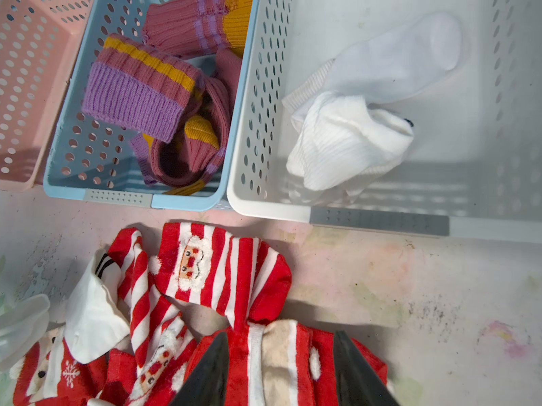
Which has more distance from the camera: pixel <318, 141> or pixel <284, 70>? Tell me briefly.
The more distant is pixel <284, 70>.
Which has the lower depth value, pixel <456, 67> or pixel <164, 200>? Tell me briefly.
Closer: pixel <164, 200>
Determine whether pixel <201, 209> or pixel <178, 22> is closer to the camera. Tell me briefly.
Looks like pixel <201, 209>.
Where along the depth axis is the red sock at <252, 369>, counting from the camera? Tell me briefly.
It's 195 millimetres away.
